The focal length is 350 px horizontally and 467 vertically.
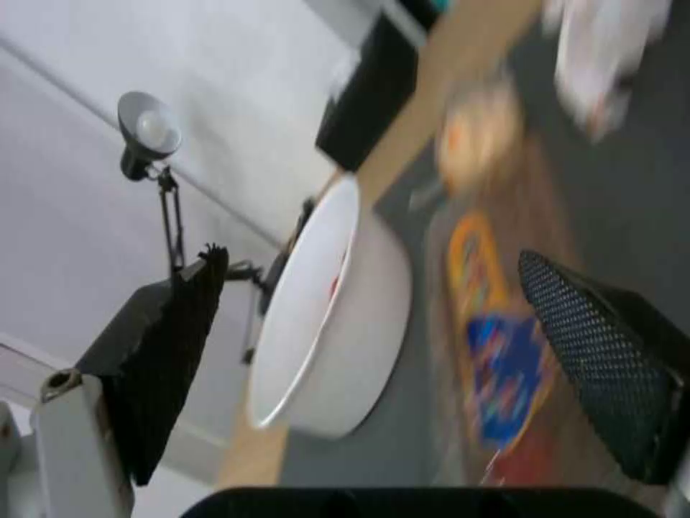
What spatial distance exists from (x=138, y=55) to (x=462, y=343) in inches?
33.86

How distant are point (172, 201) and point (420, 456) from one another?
0.86 meters

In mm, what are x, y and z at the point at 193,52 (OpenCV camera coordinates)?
(-336, -341, 769)

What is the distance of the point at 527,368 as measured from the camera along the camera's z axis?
225 millimetres

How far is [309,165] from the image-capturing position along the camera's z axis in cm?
92.0

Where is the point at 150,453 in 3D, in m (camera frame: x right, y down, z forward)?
(-0.045, 0.034, 0.079)

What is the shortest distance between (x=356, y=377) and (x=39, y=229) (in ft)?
3.38

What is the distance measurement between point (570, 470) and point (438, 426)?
4.17 inches

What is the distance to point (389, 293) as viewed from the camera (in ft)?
1.10

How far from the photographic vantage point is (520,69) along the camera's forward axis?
0.33 metres

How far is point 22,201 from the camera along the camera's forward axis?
906mm

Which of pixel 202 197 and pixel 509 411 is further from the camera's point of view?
pixel 202 197

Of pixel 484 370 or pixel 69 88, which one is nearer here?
pixel 484 370

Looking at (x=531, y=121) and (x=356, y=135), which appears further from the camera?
(x=356, y=135)

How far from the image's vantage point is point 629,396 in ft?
0.26

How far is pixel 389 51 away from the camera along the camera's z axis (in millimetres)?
617

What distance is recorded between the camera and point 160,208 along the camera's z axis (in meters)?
1.02

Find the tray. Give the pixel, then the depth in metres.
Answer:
[503,360], 0.243 metres
